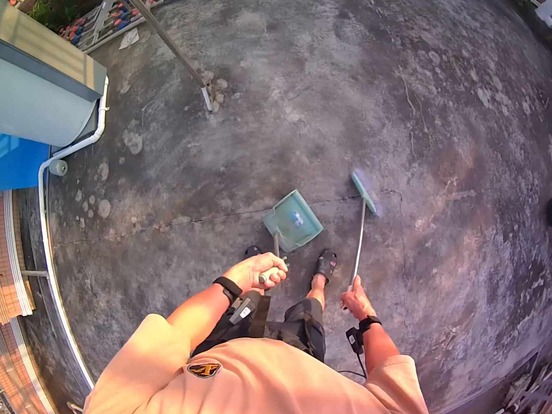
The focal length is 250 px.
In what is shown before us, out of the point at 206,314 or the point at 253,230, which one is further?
the point at 253,230

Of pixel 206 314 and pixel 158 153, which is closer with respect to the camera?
pixel 206 314

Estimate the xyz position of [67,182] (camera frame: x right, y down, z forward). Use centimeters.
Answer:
(-150.3, -19.2, 129.3)

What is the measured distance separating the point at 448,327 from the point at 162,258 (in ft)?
5.847

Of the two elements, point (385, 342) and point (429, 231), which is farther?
point (429, 231)

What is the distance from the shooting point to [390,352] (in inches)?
15.12

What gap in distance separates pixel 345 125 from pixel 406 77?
53.9 cm

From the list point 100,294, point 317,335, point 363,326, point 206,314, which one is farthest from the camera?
point 100,294

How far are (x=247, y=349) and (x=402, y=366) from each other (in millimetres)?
259

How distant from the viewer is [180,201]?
4.158ft

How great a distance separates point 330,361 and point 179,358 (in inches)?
48.37

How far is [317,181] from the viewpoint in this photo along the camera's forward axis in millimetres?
1247

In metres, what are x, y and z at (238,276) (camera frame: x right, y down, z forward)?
(-0.076, 0.143, 0.485)

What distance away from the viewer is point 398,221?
1.184 meters

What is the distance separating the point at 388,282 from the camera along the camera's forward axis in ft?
3.908

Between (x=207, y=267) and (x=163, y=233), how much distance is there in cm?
31.7

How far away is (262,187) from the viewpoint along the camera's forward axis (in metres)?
1.256

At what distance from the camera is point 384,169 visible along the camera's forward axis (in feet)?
3.928

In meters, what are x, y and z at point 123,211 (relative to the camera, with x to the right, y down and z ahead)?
(-0.925, 0.020, 1.283)

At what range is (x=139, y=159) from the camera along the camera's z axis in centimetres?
127.4

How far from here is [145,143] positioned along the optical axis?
127.3 centimetres

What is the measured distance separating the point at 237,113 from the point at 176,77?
0.504 m

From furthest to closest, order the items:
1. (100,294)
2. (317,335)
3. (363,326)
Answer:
(100,294), (317,335), (363,326)
